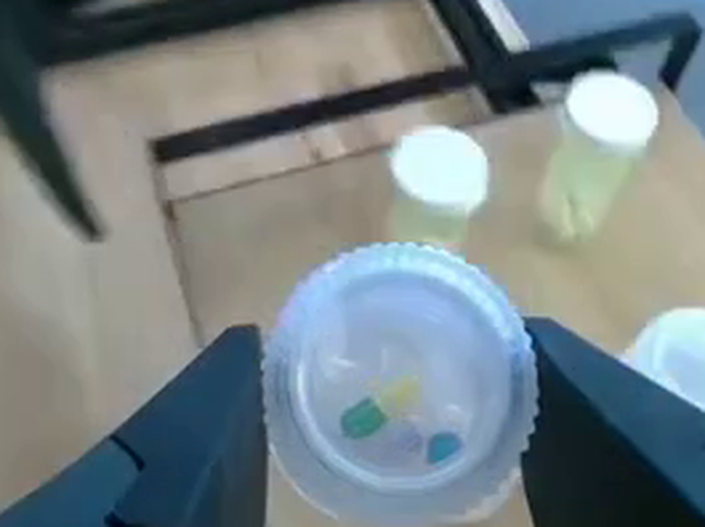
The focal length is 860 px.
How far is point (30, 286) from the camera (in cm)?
45.3
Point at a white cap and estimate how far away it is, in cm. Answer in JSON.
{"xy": [610, 113], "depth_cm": 25.0}
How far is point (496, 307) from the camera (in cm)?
9.9
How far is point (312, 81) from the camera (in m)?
0.54
